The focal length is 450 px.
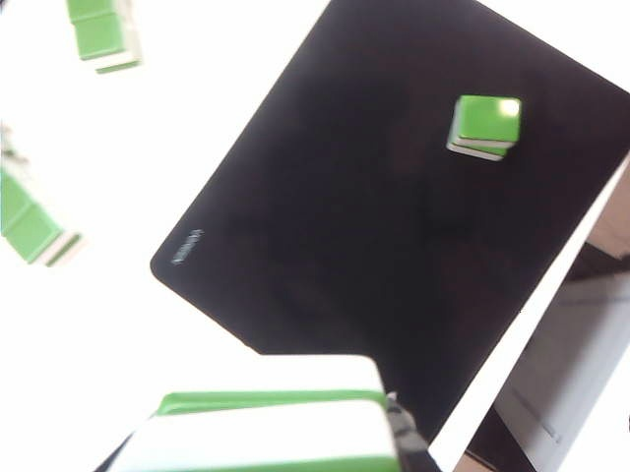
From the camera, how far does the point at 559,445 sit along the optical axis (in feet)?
1.43

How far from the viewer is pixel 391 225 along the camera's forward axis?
38.5cm

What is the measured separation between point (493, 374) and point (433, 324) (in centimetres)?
6.3

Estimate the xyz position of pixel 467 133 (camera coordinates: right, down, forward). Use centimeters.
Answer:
(10.9, -7.9, 34.1)

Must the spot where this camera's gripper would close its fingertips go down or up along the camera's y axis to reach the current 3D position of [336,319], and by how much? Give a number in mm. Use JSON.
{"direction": "down", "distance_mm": 32}

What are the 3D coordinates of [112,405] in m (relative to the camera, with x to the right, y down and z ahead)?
(-0.185, 0.148, 0.395)

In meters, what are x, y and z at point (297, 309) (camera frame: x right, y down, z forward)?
(-0.022, 0.062, 0.385)

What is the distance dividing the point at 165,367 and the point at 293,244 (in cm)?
15.6

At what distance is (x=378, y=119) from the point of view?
0.39 metres

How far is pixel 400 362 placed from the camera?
375mm

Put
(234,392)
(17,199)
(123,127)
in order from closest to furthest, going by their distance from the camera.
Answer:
1. (234,392)
2. (17,199)
3. (123,127)

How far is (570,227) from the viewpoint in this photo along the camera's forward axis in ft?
1.23

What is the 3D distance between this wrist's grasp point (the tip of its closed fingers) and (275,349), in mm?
297

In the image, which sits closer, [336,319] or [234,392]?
[234,392]

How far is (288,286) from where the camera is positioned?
1.272 feet

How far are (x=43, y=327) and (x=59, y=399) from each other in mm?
66

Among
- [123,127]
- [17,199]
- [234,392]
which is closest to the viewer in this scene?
[234,392]

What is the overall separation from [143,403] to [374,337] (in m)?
0.21

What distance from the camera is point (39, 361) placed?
1.325 feet

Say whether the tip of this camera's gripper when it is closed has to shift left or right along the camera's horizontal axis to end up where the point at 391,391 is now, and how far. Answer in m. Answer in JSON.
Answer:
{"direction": "right", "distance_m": 0.066}

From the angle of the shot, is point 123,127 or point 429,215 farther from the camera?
point 123,127

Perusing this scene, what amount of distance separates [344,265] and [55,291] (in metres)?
0.26

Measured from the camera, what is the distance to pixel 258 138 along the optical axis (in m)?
0.40

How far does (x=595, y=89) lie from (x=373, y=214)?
21.5 cm

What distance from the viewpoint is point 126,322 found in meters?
0.40

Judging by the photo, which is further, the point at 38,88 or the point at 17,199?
the point at 38,88

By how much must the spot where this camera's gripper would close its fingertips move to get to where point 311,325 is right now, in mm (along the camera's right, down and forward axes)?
(-1, 38, 288)
